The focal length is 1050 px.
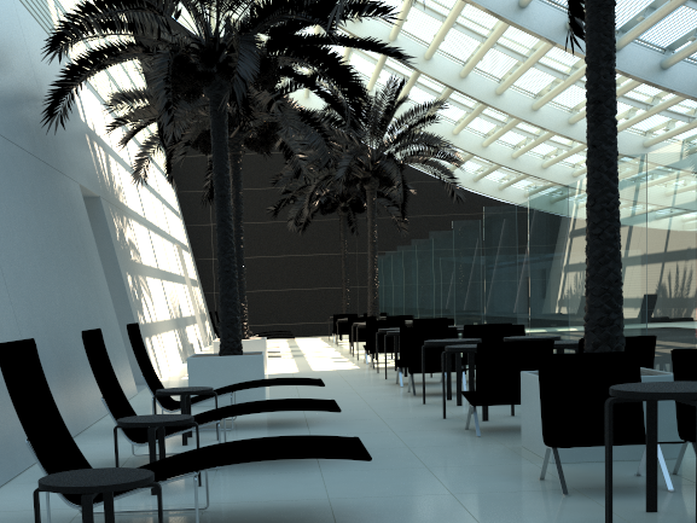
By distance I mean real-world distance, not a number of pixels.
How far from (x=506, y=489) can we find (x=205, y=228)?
32.4 meters

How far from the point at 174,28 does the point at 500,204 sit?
1329 cm

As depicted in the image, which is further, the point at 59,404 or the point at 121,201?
the point at 121,201

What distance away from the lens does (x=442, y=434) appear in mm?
10029

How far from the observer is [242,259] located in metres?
20.0

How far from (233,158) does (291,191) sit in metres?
6.81

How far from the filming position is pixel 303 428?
1085cm

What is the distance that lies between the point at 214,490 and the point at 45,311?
4520mm

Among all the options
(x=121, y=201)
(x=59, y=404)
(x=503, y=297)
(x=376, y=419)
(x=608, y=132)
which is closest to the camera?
(x=608, y=132)

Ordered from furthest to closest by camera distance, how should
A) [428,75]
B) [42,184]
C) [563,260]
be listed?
1. [428,75]
2. [563,260]
3. [42,184]

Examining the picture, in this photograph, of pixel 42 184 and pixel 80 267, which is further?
pixel 80 267

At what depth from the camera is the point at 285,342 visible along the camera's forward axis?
3443 centimetres

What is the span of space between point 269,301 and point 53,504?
3186 centimetres

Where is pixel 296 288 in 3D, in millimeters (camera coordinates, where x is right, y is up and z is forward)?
(-1912, -992, 38878)

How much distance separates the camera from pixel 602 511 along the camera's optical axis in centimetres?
625

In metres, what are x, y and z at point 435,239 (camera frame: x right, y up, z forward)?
(1.79, 0.41, 22.41)

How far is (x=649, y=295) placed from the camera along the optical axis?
433 inches

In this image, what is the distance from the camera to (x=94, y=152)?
1883cm

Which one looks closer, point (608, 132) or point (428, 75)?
point (608, 132)

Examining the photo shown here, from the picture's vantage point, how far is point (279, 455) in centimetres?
576

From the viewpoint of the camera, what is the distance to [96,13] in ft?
45.9

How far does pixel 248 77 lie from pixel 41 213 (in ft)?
9.44

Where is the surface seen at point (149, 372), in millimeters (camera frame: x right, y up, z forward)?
(-2145, -1185, 11196)
